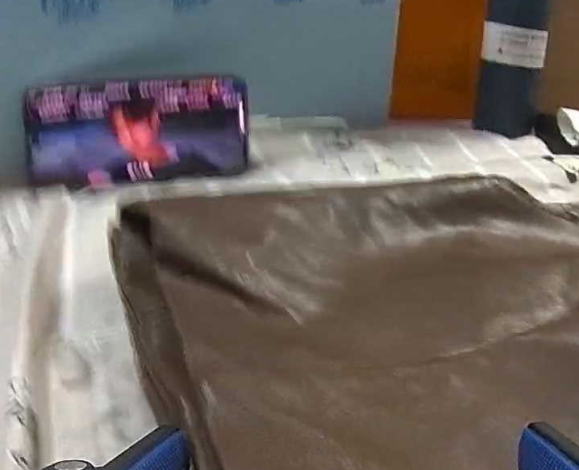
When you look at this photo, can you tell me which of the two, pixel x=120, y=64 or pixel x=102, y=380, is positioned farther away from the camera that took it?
pixel x=120, y=64
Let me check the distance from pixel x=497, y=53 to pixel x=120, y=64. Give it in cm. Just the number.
35.8
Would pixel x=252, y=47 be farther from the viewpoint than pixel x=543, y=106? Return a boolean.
False
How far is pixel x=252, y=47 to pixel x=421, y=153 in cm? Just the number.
16.4
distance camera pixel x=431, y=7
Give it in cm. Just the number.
55.2
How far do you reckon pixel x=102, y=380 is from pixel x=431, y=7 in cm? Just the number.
48.4
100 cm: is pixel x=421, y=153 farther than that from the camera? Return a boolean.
False
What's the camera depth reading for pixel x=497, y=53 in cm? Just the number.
55.3
